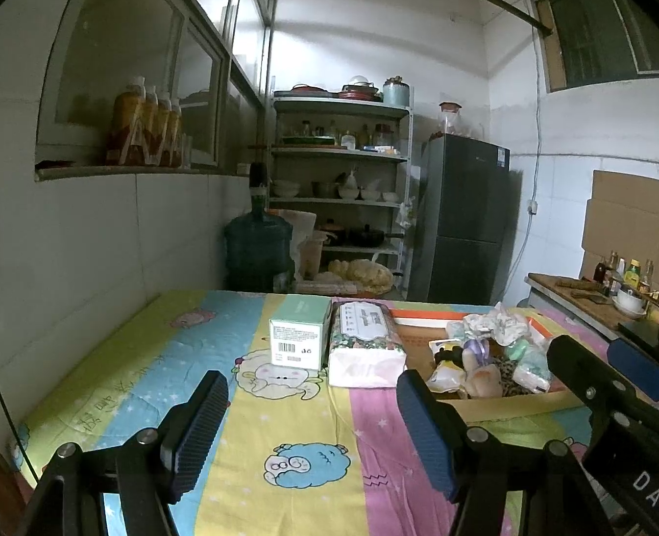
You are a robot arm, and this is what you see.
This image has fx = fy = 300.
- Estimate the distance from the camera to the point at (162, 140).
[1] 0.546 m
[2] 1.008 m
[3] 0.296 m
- [1] 0.546 m
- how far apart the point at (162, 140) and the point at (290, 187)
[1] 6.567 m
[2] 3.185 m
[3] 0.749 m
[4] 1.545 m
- [4] 1.545 m
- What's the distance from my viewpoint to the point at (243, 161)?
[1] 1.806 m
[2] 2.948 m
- [1] 1.806 m
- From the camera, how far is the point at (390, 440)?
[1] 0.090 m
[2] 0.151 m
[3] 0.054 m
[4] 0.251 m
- [4] 0.251 m
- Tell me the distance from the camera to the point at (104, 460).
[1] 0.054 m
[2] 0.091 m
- [1] 0.054 m
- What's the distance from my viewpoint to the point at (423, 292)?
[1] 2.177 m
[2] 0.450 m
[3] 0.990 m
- [1] 2.177 m
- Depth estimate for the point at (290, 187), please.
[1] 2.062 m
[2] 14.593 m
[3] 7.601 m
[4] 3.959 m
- [1] 2.062 m
